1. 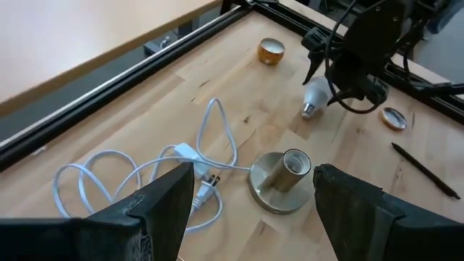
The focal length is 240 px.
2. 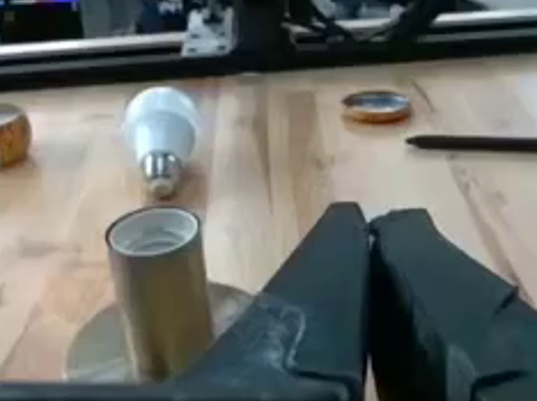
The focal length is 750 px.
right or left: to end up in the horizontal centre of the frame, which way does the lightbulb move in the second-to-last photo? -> left
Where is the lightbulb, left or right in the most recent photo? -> left
